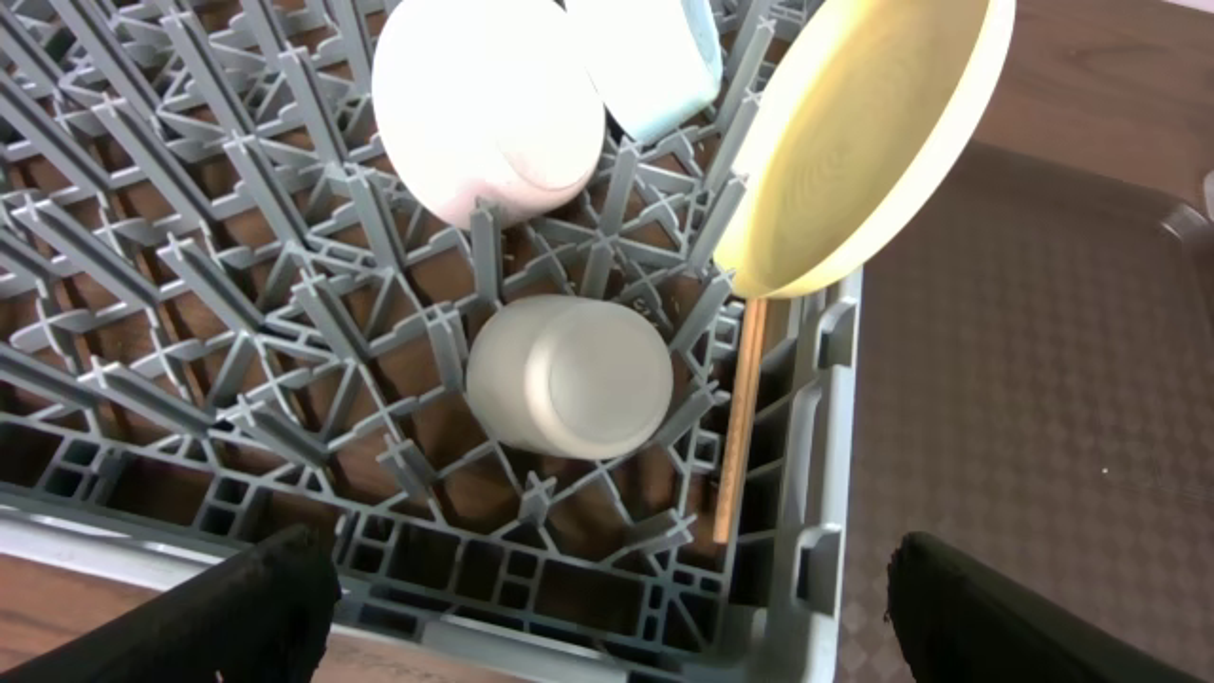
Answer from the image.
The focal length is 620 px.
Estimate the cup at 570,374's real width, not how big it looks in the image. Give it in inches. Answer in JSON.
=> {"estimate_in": 2.2}
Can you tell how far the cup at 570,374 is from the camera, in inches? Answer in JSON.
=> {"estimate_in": 8.5}
